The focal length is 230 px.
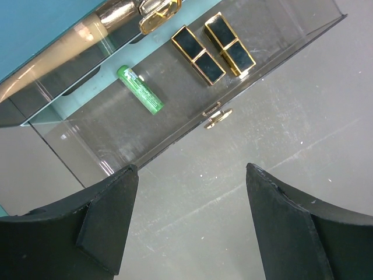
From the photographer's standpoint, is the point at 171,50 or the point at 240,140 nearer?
the point at 171,50

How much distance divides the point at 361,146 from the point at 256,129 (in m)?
0.157

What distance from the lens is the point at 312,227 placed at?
0.218 ft

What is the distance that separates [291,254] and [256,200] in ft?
0.151

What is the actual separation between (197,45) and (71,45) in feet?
0.489

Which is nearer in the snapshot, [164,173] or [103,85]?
[103,85]

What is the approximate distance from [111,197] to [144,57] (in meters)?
0.228

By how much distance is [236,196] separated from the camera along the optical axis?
0.324 m

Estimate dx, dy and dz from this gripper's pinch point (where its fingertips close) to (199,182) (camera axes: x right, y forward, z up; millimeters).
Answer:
(13, 169, -39)

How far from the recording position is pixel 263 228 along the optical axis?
0.112 metres

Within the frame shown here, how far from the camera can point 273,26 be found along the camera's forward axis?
296 mm

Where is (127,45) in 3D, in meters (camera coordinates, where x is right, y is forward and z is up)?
(-0.078, 0.283, 0.118)

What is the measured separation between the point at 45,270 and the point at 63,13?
0.457 ft

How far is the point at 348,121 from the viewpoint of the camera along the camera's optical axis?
31.9 cm

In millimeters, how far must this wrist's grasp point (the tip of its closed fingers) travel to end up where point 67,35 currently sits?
122

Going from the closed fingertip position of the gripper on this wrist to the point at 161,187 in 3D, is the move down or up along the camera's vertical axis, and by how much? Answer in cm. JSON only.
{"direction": "down", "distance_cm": 4.7}

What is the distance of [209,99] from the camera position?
30.3 centimetres

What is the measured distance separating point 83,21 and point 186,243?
29.8cm

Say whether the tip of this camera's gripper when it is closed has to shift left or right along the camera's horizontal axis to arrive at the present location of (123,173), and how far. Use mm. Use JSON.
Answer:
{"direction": "left", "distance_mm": 37}

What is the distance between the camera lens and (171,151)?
12.26 inches

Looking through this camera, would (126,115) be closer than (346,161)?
Yes

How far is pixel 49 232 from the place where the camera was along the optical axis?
5.9cm

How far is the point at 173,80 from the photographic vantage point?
296mm

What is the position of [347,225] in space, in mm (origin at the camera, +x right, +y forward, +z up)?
(36, 51, -20)

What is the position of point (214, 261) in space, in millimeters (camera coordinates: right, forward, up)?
(37, 335, -178)
